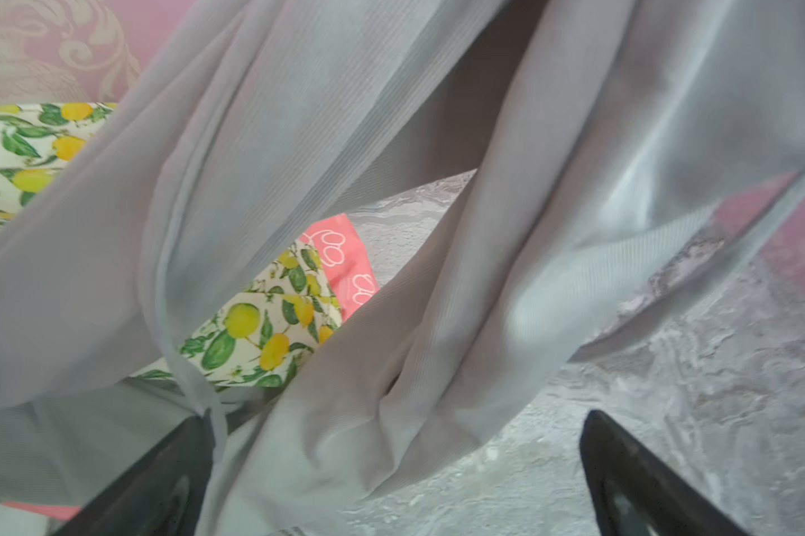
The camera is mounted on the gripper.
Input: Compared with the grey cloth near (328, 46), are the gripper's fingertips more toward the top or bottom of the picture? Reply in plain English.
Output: The gripper's fingertips are nearer the bottom of the picture than the grey cloth near (328, 46).
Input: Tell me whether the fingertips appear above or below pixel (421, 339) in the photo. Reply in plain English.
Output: In the photo, the fingertips are below pixel (421, 339).
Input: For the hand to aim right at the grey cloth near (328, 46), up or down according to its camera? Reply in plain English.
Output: To aim directly at the grey cloth near (328, 46), the end effector must shift, in its own camera frame, up.
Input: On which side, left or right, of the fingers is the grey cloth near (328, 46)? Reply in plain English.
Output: To line up with the grey cloth near (328, 46), the gripper must shift left.
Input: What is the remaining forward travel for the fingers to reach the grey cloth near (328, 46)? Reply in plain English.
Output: Moving straight along its axis, the tool tip reaches the level of the grey cloth near (328, 46) after 2.9 centimetres.
